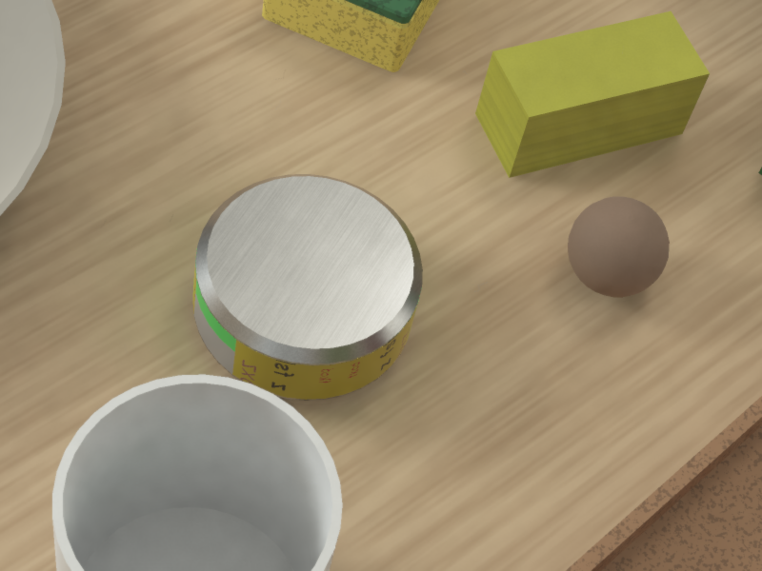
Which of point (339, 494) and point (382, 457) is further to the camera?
point (382, 457)

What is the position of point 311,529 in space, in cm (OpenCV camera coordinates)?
(-2.3, 8.0, 54.2)

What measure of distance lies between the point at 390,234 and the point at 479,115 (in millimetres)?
103

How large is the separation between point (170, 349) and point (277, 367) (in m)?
0.050

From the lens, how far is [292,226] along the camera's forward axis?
0.624 m

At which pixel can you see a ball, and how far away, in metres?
(618, 246), 0.638 metres

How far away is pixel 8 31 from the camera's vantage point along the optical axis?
674mm

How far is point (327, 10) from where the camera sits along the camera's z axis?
70.2 centimetres

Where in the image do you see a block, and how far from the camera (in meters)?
(590, 92), 0.672 meters

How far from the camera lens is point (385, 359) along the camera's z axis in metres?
0.619

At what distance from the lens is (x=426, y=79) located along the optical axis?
718 mm

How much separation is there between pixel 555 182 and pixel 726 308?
0.088m

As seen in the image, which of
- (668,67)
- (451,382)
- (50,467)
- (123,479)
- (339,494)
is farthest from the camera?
(668,67)

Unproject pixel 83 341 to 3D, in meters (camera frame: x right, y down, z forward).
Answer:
(-0.112, 0.021, 0.626)

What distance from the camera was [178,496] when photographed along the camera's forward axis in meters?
0.582

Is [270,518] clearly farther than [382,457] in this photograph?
No

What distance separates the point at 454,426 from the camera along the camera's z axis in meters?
0.627

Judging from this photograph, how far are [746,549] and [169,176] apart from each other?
26.8 cm

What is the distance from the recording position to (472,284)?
0.663 m
